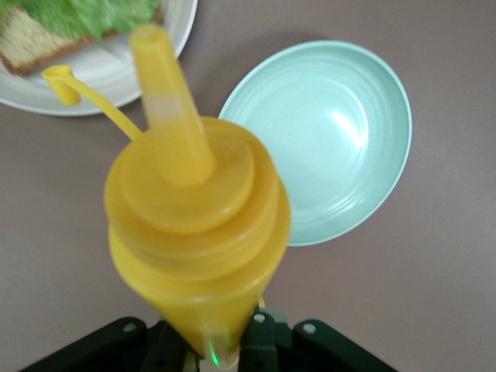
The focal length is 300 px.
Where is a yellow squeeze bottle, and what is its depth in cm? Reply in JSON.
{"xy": [194, 232], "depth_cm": 5.9}
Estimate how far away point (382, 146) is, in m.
0.308
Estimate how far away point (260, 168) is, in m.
0.068
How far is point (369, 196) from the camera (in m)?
0.324
